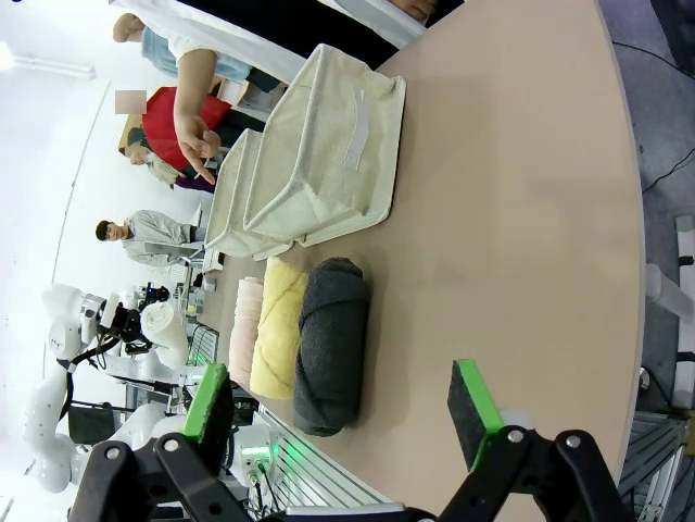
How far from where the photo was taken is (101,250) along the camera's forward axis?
4849 mm

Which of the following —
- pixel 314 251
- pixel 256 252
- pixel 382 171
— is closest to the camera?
pixel 382 171

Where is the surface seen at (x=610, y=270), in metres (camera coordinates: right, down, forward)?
(0.184, 0.001, 0.234)

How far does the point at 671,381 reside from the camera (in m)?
0.78

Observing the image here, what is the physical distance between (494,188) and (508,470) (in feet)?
1.01

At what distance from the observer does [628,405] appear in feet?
0.66

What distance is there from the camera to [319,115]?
44.5 cm

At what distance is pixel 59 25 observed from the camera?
328.2cm

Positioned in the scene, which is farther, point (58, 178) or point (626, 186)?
point (58, 178)

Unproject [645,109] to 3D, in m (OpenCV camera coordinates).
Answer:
(0.981, -0.524, 0.962)

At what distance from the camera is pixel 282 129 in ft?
2.31

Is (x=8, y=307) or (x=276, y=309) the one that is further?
(x=8, y=307)

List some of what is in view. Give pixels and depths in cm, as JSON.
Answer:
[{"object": "dark grey towel", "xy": [331, 348], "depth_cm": 44.7}]

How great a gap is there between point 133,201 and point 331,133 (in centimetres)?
585.3

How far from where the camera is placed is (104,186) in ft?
16.23

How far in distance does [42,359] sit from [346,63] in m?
5.73

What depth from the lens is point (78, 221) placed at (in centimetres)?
466.6

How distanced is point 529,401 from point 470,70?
0.36 metres
